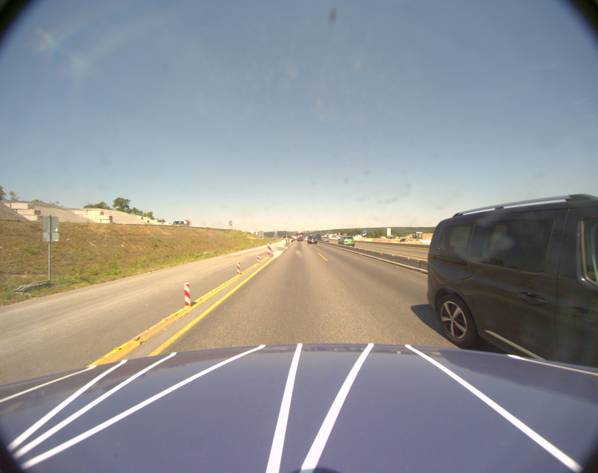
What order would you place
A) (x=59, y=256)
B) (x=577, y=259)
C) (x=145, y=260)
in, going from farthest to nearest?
1. (x=145, y=260)
2. (x=59, y=256)
3. (x=577, y=259)

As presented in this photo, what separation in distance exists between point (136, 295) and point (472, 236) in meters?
8.60

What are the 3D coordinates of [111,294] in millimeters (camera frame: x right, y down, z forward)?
(-6200, 1833, 6904)

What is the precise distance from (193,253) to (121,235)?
6.13 meters

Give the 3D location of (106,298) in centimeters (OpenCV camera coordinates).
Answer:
(-586, 182, 637)

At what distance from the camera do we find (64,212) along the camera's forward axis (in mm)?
27547

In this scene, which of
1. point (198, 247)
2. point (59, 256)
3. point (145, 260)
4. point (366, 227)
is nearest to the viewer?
point (59, 256)

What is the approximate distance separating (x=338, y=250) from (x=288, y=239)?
967 inches

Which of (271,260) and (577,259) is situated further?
(271,260)

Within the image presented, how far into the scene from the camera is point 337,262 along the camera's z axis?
13163mm

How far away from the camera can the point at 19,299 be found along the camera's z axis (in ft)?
21.5

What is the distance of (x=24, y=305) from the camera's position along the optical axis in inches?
251

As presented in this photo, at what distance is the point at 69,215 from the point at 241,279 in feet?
112

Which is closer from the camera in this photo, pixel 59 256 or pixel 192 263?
pixel 59 256

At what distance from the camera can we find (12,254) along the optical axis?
9.40m

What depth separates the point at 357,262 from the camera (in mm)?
12828

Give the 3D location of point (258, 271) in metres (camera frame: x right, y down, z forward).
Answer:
(-2.06, 1.62, 10.49)

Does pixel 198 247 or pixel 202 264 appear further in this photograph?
pixel 198 247

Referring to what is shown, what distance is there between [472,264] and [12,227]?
19.3 metres

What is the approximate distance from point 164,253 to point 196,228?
15547mm

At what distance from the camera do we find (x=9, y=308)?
19.8ft

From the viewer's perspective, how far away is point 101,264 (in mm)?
12072

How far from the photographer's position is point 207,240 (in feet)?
98.6
